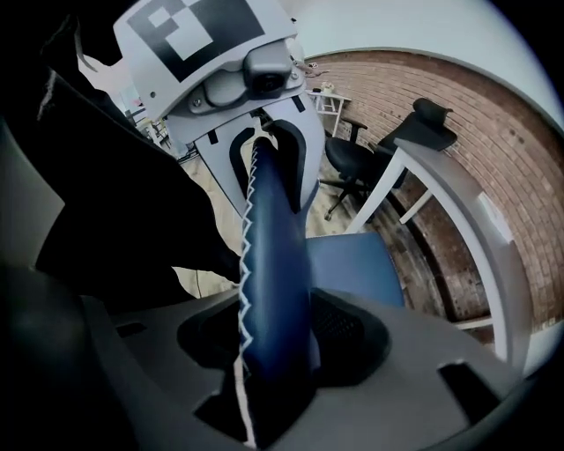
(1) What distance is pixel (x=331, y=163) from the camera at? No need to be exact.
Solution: about 816 mm
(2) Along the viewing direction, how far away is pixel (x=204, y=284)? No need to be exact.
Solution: about 747 mm
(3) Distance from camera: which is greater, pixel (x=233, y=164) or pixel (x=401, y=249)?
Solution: pixel (x=401, y=249)
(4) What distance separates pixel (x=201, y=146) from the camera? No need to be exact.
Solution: about 97 mm
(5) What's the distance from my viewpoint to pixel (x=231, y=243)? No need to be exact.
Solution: about 928 mm
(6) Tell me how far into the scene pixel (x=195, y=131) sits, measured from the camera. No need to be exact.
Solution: about 89 mm
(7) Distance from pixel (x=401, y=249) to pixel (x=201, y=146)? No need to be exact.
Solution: about 1372 mm
